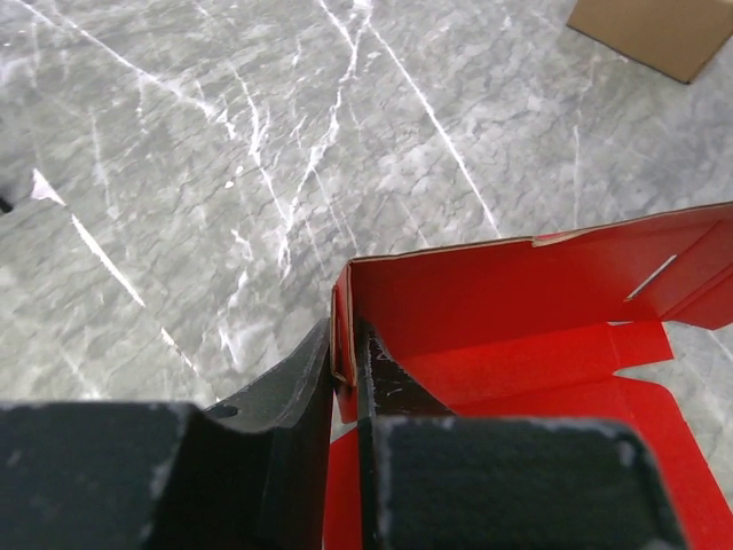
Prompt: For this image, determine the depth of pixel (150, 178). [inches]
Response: 9.0 in, roughly.

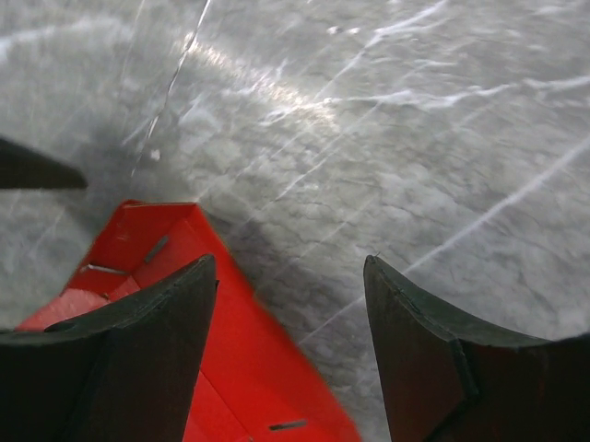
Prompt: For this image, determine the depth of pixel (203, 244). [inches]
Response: 8.4 in, roughly.

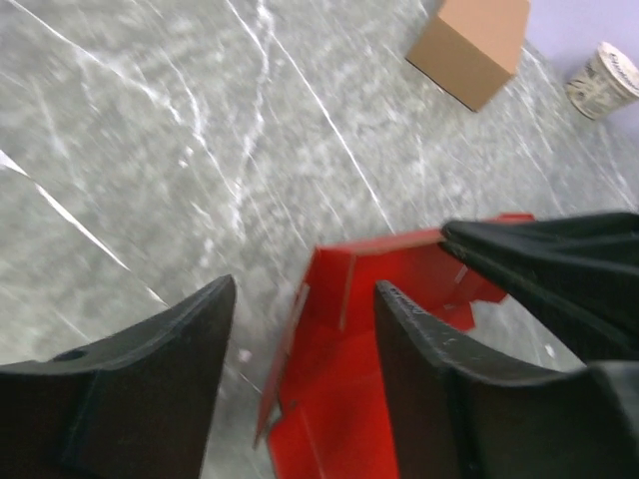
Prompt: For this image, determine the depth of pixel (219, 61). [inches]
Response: 11.3 in, roughly.

